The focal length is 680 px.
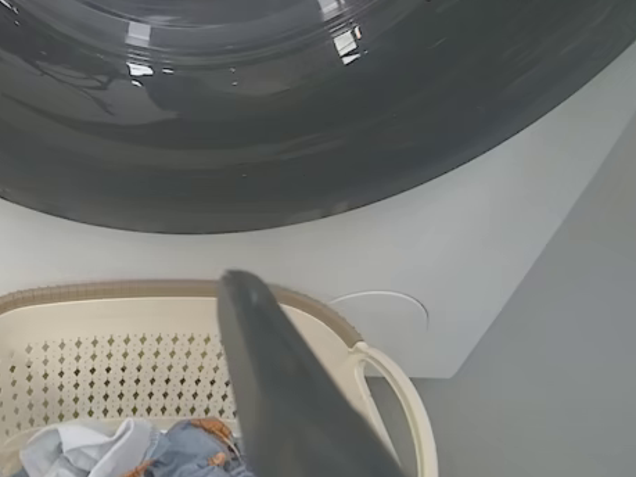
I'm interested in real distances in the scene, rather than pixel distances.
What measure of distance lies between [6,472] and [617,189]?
31.87 inches

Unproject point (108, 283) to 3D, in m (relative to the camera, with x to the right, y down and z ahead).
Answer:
(-0.143, 0.034, 0.473)

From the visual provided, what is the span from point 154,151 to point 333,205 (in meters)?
0.108

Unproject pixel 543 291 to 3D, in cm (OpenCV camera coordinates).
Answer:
(21.5, 5.0, 79.1)

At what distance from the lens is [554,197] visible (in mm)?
505

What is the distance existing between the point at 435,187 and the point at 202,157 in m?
0.169

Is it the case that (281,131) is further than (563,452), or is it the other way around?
(563,452)

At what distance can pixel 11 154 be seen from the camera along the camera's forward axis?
1.110 ft

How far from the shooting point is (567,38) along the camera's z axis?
14.40 inches

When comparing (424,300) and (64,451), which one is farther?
(424,300)

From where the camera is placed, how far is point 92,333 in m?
0.482

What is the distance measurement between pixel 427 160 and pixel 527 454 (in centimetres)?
33.1

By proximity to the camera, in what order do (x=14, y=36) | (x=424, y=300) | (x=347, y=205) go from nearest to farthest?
(x=14, y=36) < (x=347, y=205) < (x=424, y=300)

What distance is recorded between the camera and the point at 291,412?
8.5 cm

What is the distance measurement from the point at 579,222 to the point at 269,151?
23.90 inches

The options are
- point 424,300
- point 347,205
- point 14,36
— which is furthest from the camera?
point 424,300

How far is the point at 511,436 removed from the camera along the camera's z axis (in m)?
0.641

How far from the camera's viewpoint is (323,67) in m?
0.375

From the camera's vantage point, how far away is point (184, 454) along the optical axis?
48.3 cm

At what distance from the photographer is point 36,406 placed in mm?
485

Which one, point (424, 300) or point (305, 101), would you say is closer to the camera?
point (305, 101)

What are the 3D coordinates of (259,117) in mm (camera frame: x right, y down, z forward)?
(-30, -64, 372)

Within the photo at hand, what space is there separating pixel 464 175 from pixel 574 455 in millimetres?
293
